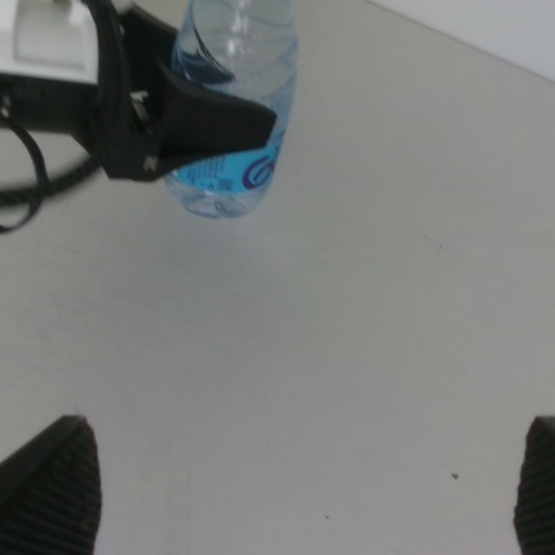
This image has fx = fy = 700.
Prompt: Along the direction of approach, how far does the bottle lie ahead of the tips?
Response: 26.0 cm.

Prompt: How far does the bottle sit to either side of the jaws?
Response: Left: 2.7 cm.

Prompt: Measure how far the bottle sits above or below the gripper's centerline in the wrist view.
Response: Up: 6.2 cm.

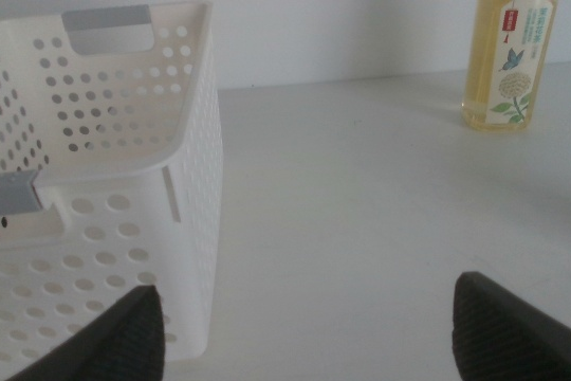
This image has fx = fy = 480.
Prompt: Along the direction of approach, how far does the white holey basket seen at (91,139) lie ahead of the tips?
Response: 34.0 cm.

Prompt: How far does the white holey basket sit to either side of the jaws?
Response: Left: 19.7 cm.

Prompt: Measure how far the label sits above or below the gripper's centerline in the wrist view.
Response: Up: 3.4 cm.

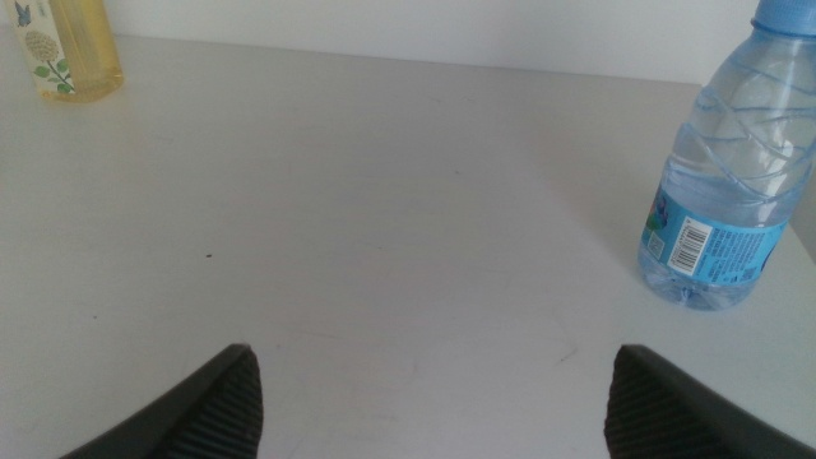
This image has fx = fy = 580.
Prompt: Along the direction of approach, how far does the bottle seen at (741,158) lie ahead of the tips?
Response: 17.3 cm.

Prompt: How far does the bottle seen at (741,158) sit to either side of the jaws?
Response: Right: 15.2 cm.

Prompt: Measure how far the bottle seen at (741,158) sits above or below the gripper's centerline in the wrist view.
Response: Up: 0.6 cm.

